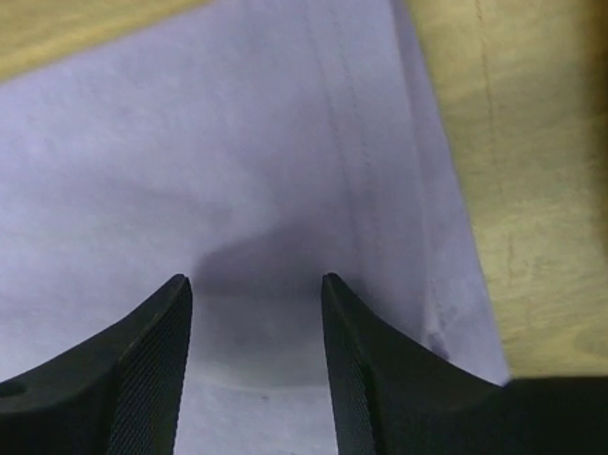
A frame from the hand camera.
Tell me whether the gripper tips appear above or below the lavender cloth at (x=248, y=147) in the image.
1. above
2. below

2

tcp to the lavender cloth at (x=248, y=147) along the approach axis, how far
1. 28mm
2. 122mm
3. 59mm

1

